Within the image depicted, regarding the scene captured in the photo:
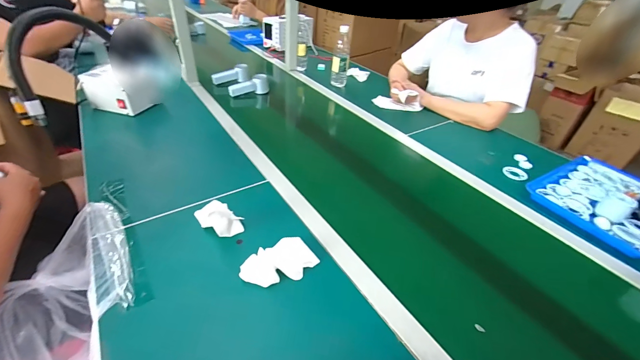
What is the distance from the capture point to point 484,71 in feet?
3.37

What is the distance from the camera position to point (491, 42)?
1022 mm

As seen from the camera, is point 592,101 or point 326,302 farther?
point 592,101

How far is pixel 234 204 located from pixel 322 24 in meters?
2.20

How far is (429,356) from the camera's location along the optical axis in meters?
0.40

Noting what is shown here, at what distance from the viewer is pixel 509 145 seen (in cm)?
91.6

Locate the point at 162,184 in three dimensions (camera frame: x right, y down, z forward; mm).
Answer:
(-361, 11, 667)

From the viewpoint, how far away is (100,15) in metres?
1.23

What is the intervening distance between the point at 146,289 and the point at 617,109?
2848 mm

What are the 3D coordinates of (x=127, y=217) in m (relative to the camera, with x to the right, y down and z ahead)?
(-0.382, 0.075, 0.576)

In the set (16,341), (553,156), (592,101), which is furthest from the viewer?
(592,101)

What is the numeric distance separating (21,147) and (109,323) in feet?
2.60

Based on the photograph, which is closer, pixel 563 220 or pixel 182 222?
pixel 182 222

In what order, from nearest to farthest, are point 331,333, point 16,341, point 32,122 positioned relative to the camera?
point 331,333, point 16,341, point 32,122

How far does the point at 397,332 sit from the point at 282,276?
0.638 ft

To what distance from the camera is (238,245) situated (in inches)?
20.96

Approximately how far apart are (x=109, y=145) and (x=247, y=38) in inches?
49.83

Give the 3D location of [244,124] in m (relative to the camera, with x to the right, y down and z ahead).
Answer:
(-0.304, -0.227, 1.180)

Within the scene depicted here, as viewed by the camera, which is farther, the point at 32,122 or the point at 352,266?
the point at 32,122

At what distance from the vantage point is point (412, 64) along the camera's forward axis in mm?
1260

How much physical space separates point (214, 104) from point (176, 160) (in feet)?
1.03

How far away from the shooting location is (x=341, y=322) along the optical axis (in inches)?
17.31

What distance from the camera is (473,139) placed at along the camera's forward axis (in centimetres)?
95.9
